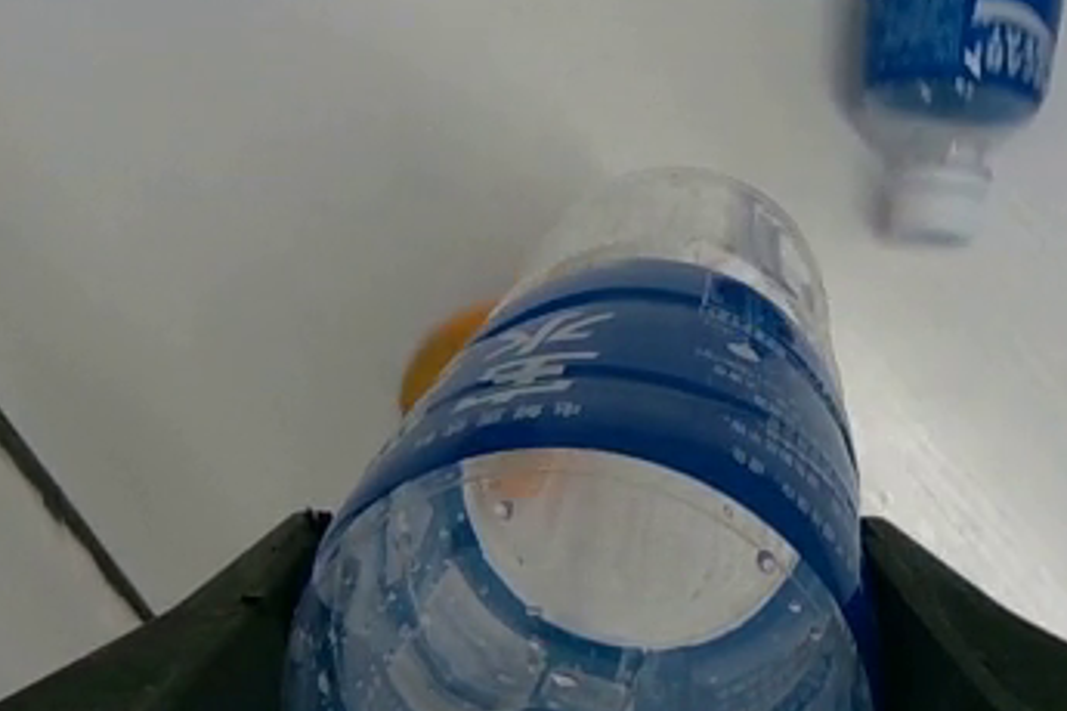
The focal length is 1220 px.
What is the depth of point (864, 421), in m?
0.43
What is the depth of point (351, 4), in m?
0.45
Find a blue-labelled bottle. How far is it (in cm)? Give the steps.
Position in the image: (635, 443)
Edge pixels: (296, 614), (869, 666)
Apparent size = √((869 − 296)² + (666 − 614)²) = 575 px
Actual size ≈ 5.4 cm
Depth = focal length × actual size / apparent size = 1220 × 5.4 / 575 = 11.5 cm
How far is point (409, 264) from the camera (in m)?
0.45
